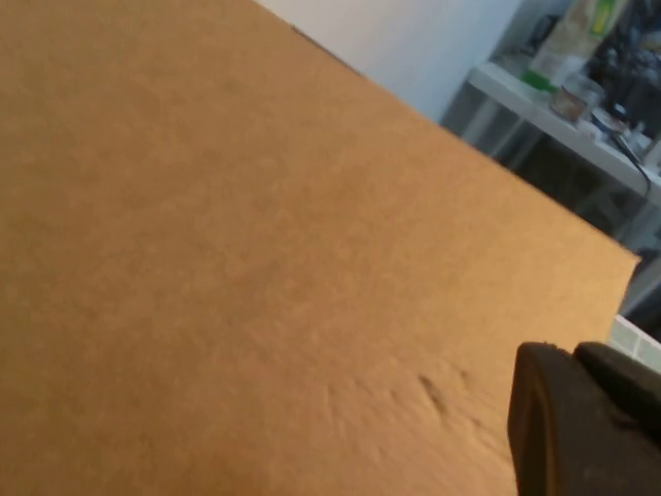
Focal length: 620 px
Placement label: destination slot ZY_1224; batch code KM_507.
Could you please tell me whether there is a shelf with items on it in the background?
Yes
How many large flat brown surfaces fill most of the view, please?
One
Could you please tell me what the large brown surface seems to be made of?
Cardboard or fibreboard
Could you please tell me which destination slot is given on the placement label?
ZY_1224
What distance is the dent @ [433, 394] from the camera at? Answer in centimetres.
18.8 centimeters.
